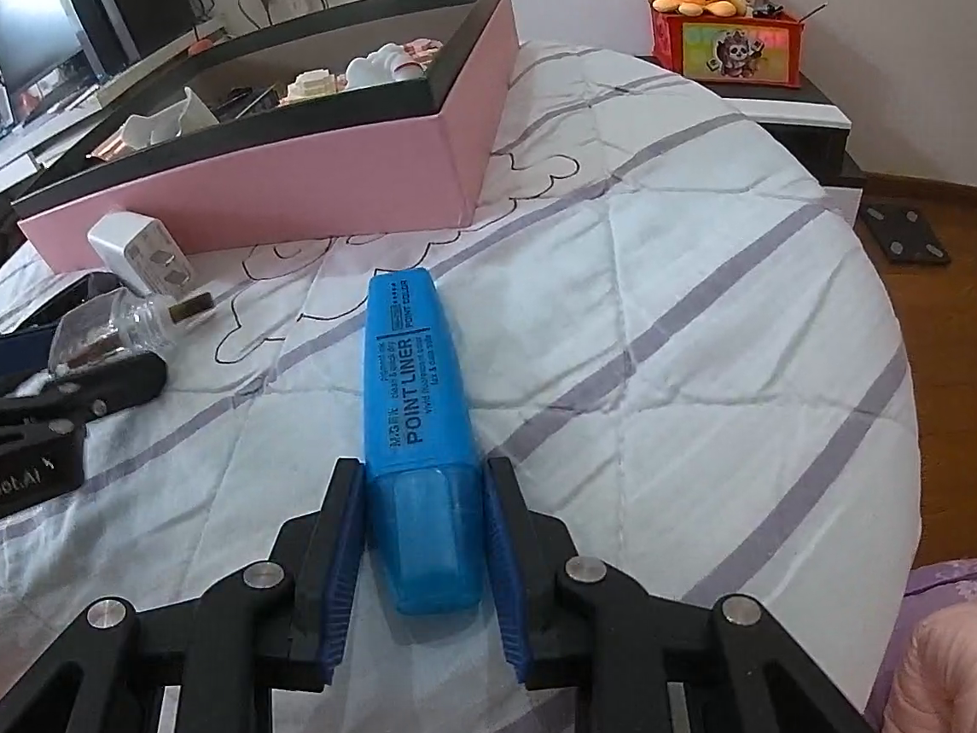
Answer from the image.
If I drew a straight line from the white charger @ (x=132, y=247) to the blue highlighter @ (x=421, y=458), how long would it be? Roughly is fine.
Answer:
0.16 m or so.
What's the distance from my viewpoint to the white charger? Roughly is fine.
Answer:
Approximately 0.19 m.
